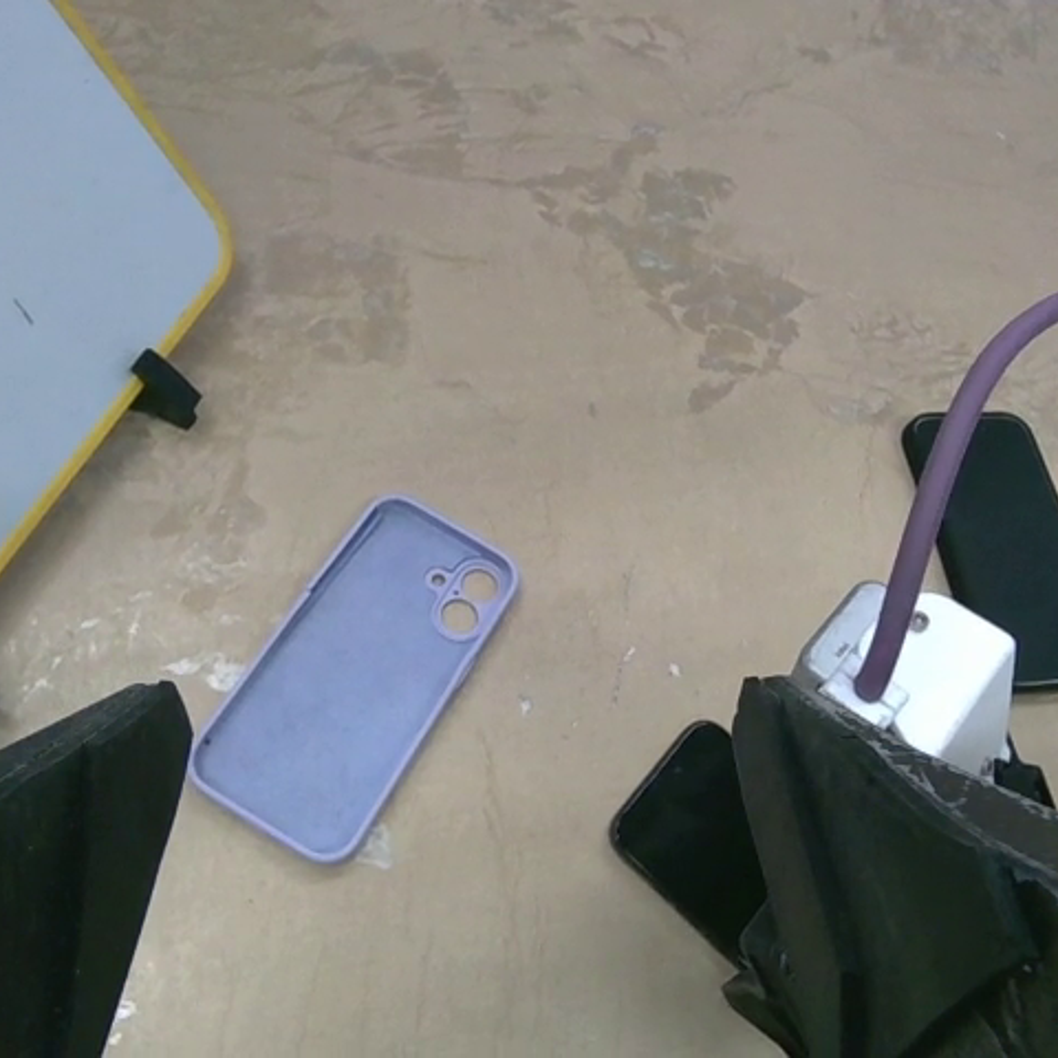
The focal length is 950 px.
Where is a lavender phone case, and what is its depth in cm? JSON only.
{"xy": [316, 732], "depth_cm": 37.8}
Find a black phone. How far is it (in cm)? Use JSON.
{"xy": [1010, 552], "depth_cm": 47.2}
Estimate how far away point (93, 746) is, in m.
0.12
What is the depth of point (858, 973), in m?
0.10
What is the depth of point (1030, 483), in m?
0.49
